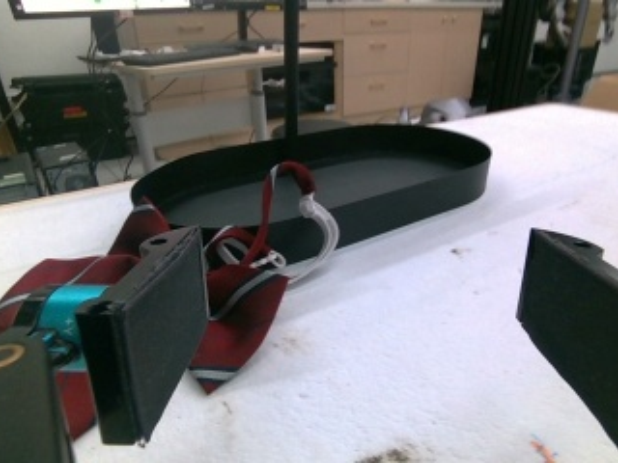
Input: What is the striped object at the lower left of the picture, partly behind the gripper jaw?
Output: A red necktie
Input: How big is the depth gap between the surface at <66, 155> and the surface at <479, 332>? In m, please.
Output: 1.36 m.
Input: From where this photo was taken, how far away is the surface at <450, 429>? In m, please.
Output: 0.15 m.
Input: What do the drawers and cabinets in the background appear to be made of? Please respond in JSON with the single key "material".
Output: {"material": "wood"}
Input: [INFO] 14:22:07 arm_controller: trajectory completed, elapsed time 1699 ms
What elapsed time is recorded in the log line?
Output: 1699 ms
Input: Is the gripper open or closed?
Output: Open
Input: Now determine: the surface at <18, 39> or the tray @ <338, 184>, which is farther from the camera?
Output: The surface at <18, 39>.
